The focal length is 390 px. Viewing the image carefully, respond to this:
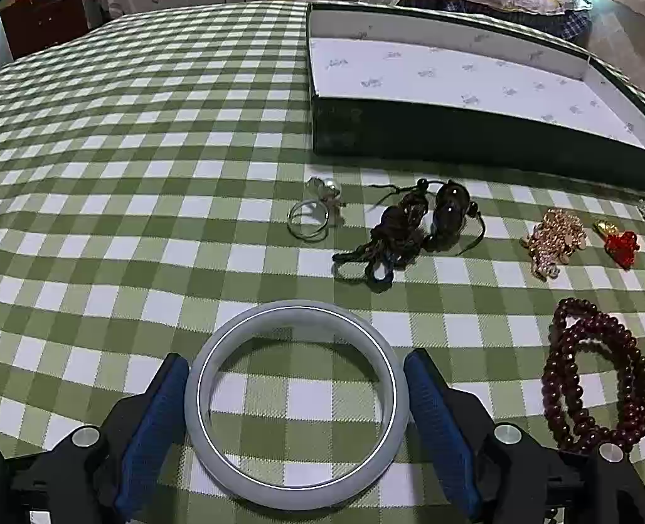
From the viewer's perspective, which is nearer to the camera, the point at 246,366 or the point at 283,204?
the point at 246,366

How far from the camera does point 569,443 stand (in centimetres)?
10.6

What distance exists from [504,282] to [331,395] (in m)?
0.090

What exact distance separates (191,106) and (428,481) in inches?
9.73

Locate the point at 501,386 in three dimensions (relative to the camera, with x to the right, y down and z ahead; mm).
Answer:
(66, 45, 125)

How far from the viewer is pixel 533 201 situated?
0.191 m

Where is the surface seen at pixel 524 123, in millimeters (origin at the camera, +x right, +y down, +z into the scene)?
(110, -74, 178)

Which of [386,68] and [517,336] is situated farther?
[386,68]

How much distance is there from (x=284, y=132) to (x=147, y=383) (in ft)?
0.513

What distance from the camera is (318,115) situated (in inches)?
6.98

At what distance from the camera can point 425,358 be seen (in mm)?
110

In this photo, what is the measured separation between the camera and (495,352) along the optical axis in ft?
0.438

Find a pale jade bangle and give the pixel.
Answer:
(299,494)

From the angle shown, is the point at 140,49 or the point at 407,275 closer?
the point at 407,275

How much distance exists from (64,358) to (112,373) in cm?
2.3

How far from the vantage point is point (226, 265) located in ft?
0.499

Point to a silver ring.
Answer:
(312, 218)

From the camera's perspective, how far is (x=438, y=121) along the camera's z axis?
7.08 inches

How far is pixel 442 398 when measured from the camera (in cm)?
9.0
